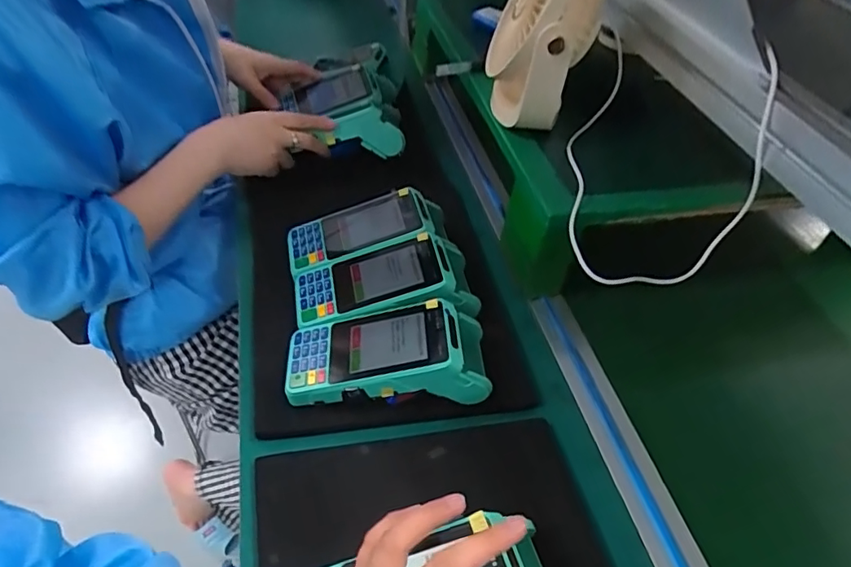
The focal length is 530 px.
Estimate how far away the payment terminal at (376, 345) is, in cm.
46.3
